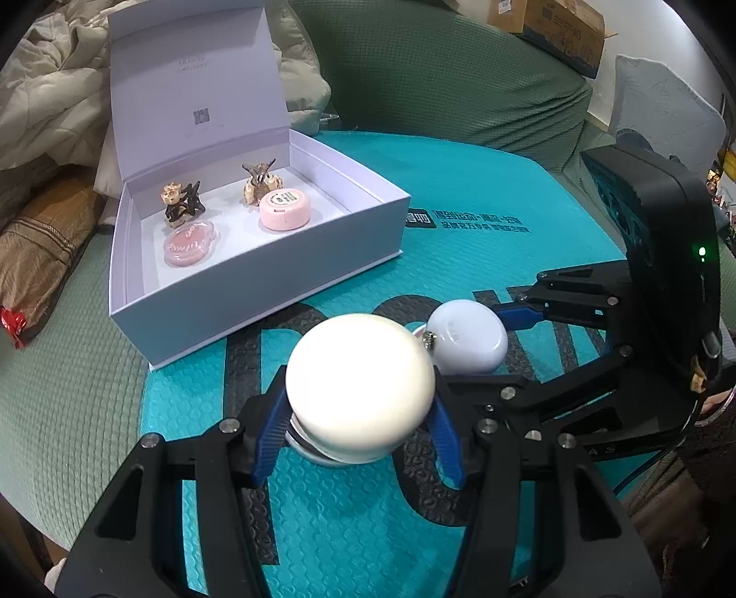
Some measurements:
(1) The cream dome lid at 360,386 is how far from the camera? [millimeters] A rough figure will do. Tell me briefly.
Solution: That's 83mm.
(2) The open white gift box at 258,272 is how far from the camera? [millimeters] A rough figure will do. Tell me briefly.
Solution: That's 161mm.
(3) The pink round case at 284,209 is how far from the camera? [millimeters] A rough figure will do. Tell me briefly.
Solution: That's 234mm.
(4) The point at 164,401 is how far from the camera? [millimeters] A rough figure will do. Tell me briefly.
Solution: That's 138mm.
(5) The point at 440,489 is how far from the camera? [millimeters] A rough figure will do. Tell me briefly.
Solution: That's 127mm.
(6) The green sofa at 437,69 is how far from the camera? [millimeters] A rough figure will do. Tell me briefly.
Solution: That's 422mm.
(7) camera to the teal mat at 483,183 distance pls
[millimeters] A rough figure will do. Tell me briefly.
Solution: Maybe 386mm.
